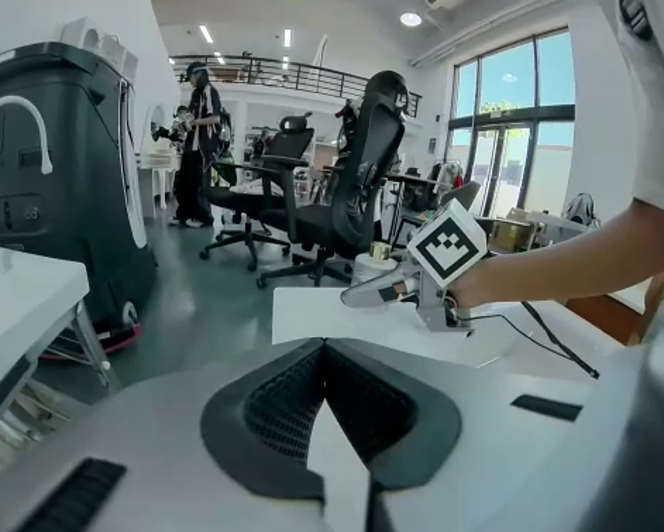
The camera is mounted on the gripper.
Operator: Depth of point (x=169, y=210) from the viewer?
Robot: I'd estimate 7.5 feet.
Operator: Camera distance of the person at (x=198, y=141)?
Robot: Maybe 4.9 feet.
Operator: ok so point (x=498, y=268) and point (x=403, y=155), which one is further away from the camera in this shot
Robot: Point (x=403, y=155) is further.
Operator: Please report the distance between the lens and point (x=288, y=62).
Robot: Point (x=288, y=62) sits about 12.0 feet away.
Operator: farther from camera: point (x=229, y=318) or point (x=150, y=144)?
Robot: Point (x=150, y=144) is the more distant one.
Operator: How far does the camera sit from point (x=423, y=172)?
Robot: That's 16.1 feet.
